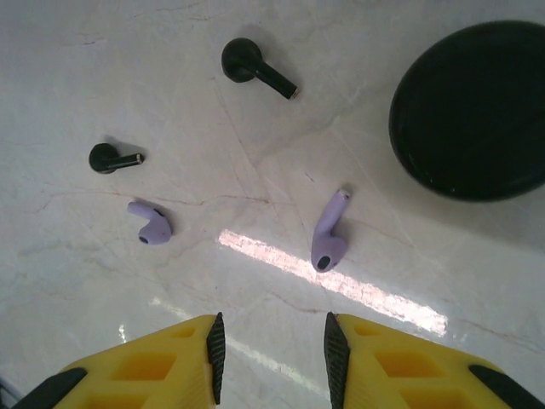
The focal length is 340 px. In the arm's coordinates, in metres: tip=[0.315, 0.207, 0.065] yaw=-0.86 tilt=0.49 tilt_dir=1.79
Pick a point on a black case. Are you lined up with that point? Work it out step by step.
Black case: at (477, 111)
Spot straight below the gripper: (318, 274)
Error right in the image ≈ 0.045 m
Error up in the image ≈ 0.059 m
Image right, in the arm's axes = (cos(yaw), sin(yaw)) = (cos(-0.86), sin(-0.86)) = (0.652, -0.758)
Image up, in the arm's axes = (-sin(yaw), cos(yaw)) = (0.758, 0.652)
Move = error right × image right + error up × image up = 0.045 × (0.652, -0.758) + 0.059 × (0.758, 0.652) = (0.074, 0.004) m
Goal = tip + move = (0.315, 0.207) + (0.074, 0.004) = (0.389, 0.211) m
Length of the move = √(0.074² + 0.004²) = 0.074 m
Lined up (within 0.02 m)? 0.074 ≥ 0.02, so no
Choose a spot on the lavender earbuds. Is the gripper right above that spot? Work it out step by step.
Lavender earbuds: at (329, 235)
Spot straight below the gripper: (318, 274)
Error right in the image ≈ 0.001 m
Error up in the image ≈ 0.012 m
Image right, in the arm's axes = (cos(yaw), sin(yaw)) = (cos(-0.86), sin(-0.86)) = (0.652, -0.758)
Image up, in the arm's axes = (-sin(yaw), cos(yaw)) = (0.758, 0.652)
Move = error right × image right + error up × image up = 0.001 × (0.652, -0.758) + 0.012 × (0.758, 0.652) = (0.010, 0.007) m
Goal = tip + move = (0.315, 0.207) + (0.010, 0.007) = (0.325, 0.214) m
Length of the move = √(0.010² + 0.007²) = 0.012 m
Lined up (within 0.02 m)? 0.012 < 0.02, so yes
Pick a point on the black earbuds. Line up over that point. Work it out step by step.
Black earbuds: at (255, 68)
Spot straight below the gripper: (318, 274)
Error right in the image ≈ -0.026 m
Error up in the image ≈ 0.075 m
Image right, in the arm's axes = (cos(yaw), sin(yaw)) = (cos(-0.86), sin(-0.86)) = (0.652, -0.758)
Image up, in the arm's axes = (-sin(yaw), cos(yaw)) = (0.758, 0.652)
Move = error right × image right + error up × image up = -0.026 × (0.652, -0.758) + 0.075 × (0.758, 0.652) = (0.040, 0.069) m
Goal = tip + move = (0.315, 0.207) + (0.040, 0.069) = (0.355, 0.276) m
Length of the move = √(0.040² + 0.069²) = 0.080 m
Lined up to begin with (within 0.02 m)? 0.080 ≥ 0.02, so no
